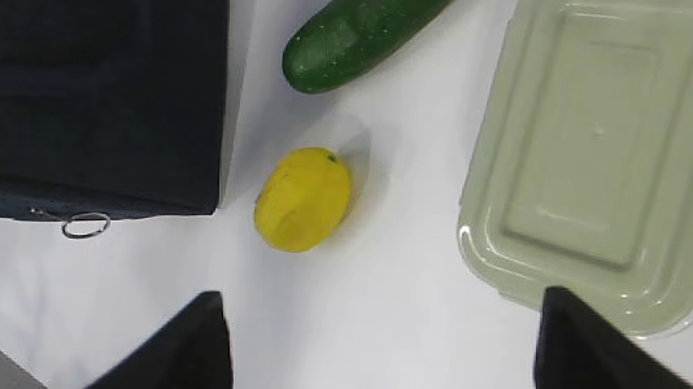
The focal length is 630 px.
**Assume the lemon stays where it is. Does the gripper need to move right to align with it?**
no

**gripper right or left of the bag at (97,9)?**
right

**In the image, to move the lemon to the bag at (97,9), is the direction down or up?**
up

